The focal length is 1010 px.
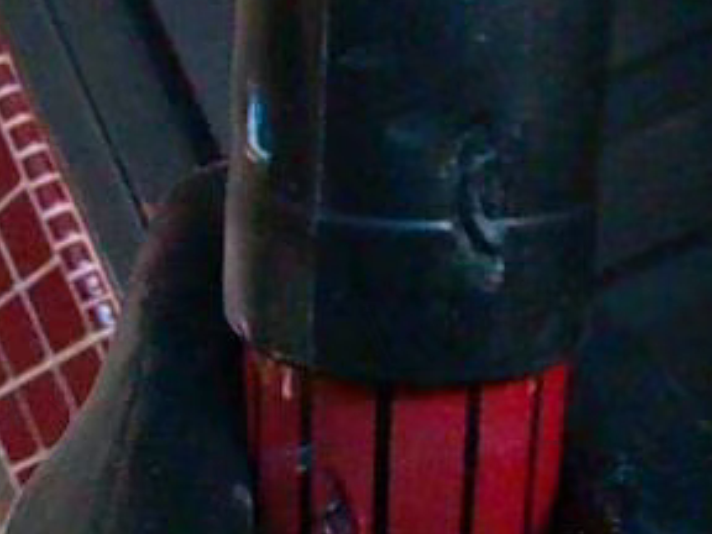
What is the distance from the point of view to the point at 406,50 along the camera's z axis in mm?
55

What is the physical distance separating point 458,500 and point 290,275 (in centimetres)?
1.7

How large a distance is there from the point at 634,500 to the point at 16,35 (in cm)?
58.8

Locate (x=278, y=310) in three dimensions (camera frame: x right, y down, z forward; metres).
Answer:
(-0.005, 0.002, 0.060)

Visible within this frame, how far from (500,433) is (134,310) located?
0.028 m

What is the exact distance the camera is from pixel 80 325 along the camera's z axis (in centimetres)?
59.3

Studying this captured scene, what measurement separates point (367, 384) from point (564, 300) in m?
0.013

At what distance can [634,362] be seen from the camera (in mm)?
72

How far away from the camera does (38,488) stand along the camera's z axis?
6.5 cm

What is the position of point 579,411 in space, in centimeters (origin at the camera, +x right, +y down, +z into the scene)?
(1.4, 0.9, 6.7)

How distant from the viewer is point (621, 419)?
0.220 ft

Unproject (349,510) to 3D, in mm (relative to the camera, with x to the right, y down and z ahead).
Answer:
(0, 14, 61)

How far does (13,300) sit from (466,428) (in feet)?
2.020

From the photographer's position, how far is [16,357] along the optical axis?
2.102ft

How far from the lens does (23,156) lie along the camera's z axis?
1.920ft

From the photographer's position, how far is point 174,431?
6.1 cm

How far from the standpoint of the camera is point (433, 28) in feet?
0.181
